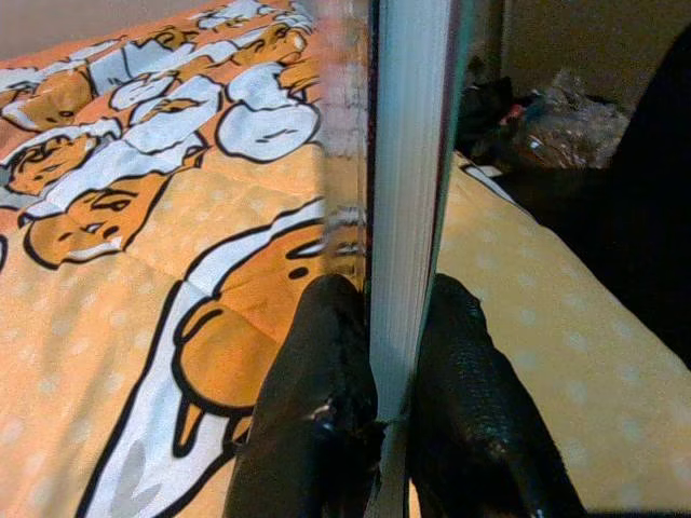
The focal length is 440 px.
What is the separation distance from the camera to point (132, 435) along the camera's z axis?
0.221 meters

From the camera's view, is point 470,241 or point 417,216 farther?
point 470,241

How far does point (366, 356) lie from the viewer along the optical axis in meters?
0.068

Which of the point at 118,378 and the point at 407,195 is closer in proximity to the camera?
the point at 407,195

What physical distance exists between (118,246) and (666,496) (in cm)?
36.6

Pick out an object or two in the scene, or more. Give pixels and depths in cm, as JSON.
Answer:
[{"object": "upright book", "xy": [408, 161], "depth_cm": 6.2}]

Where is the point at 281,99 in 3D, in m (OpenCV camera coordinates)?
(-0.073, -0.177, 0.491)

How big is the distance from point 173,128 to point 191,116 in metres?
0.030

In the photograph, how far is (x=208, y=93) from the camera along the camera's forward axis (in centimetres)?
57.4

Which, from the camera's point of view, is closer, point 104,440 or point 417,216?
point 417,216

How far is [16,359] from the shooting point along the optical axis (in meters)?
0.275

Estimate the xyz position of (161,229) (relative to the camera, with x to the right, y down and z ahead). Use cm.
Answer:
(-14.7, -2.2, 34.7)

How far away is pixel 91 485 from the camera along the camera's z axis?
208 mm

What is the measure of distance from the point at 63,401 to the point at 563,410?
10.25 inches

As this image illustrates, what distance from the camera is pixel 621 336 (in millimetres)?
227

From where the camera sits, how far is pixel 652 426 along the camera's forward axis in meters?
0.197

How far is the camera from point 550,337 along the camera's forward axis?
224 millimetres

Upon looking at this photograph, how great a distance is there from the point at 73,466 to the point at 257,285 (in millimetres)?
131
